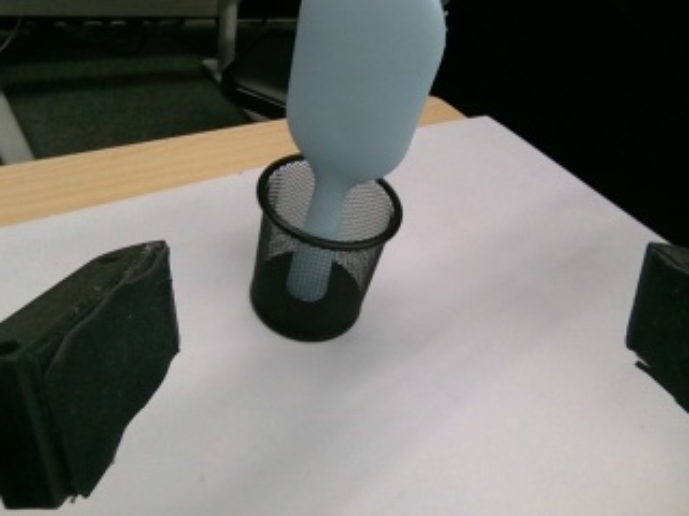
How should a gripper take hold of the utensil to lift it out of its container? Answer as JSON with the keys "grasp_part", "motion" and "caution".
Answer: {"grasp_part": "the part sticking out above the rim", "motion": "lift straight up until the lower end clears the rim", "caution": "avoid tilting it against the rim, which could tip the container"}
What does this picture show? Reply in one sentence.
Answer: A spatula-like utensil stands upright in a mesh holder on a white surface over a wooden table, with two dark gripper fingers at the left and right edges.
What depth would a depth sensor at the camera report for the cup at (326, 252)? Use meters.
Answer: 0.27 m
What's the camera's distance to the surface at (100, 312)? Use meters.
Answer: 0.07 m
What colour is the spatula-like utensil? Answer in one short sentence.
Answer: It is light blue.
